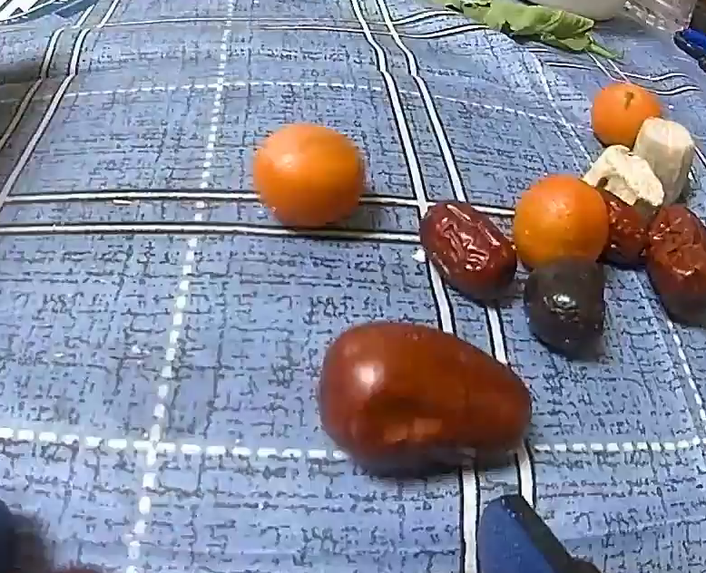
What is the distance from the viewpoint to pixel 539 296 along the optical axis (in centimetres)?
14.2

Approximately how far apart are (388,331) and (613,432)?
0.234 ft

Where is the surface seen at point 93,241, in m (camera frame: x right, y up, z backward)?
(-0.074, 0.014, -0.148)

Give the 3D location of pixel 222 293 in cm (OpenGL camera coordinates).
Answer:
(-3.4, -0.2, -14.3)

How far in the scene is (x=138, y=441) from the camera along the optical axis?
0.366ft

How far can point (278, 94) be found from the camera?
21.1 cm

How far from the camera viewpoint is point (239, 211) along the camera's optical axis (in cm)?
16.4

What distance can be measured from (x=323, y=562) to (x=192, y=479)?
1.29 inches

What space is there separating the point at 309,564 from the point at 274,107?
163mm

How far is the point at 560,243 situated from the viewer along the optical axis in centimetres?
15.4

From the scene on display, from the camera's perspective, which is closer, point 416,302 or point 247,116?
point 416,302

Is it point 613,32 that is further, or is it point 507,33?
point 613,32

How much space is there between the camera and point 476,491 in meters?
0.117

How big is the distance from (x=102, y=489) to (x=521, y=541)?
0.085 meters

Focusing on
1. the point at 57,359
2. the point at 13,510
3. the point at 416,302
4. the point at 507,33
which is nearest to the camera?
the point at 13,510

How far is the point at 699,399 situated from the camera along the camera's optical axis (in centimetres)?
14.4

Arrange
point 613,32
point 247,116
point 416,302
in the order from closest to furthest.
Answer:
point 416,302, point 247,116, point 613,32

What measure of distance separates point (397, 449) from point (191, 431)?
45 mm

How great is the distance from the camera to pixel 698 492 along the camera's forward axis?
124 mm

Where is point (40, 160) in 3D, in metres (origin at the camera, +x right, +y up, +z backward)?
(-0.107, 0.047, -0.171)

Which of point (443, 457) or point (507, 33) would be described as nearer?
point (443, 457)

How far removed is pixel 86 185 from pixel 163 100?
57mm

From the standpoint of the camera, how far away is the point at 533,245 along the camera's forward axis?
15.7cm
